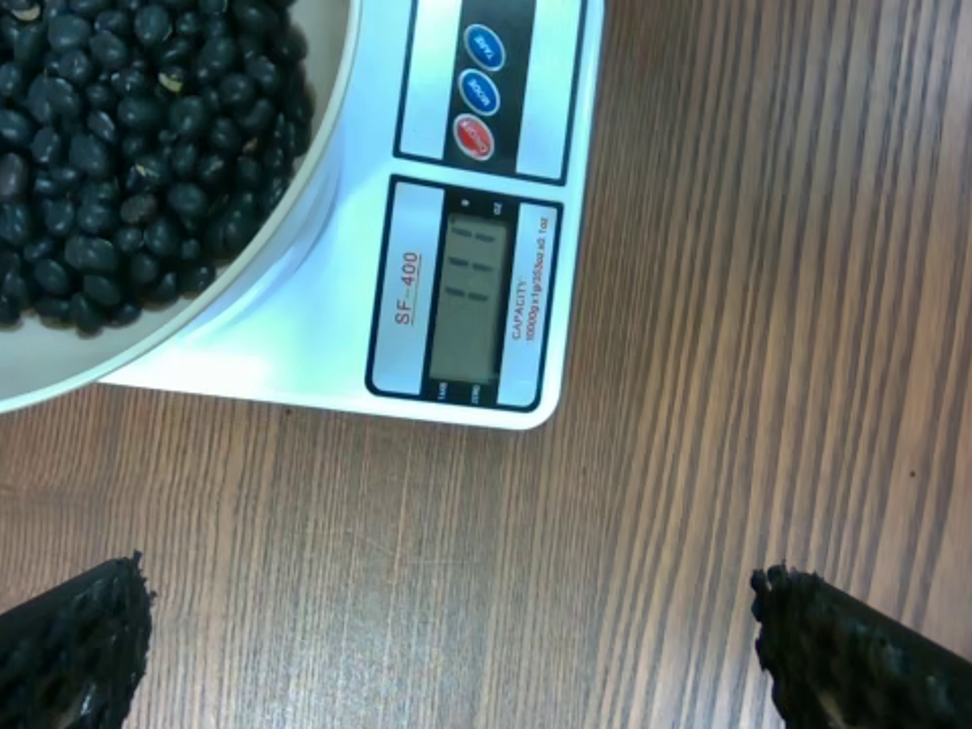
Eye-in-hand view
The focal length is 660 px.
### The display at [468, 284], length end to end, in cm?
5.2 cm

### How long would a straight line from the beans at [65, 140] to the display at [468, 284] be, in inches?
4.5 in

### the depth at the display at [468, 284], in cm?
20.5 cm

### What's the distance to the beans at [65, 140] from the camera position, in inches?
6.5 in

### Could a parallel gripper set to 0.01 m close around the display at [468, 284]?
no

